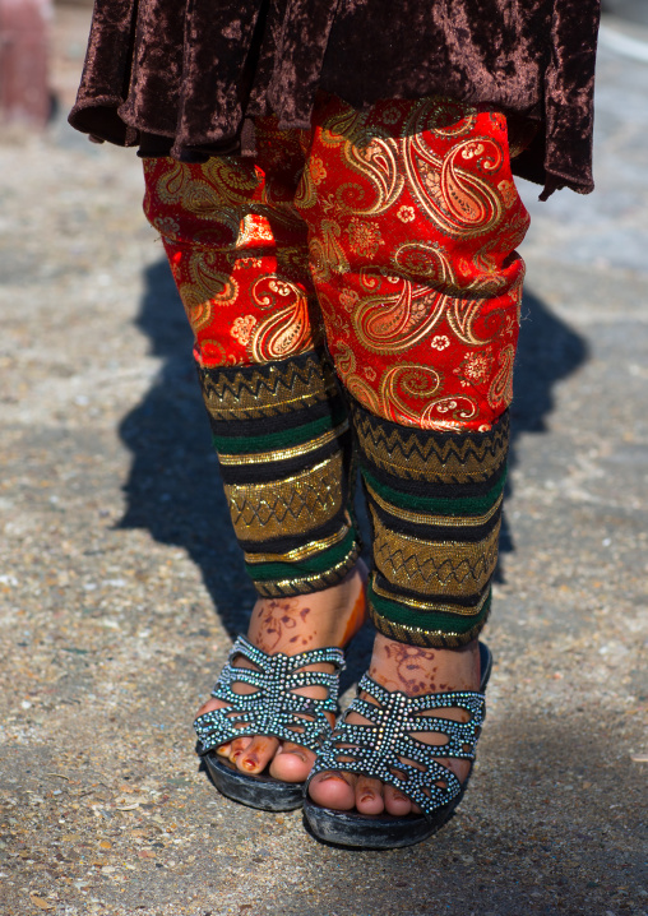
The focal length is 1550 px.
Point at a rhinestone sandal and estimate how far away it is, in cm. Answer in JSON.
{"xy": [398, 763], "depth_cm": 106.3}
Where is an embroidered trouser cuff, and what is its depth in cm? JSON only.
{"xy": [286, 471], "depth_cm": 109.4}
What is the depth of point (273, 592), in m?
1.130
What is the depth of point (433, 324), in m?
0.968
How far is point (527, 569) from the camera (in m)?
1.435
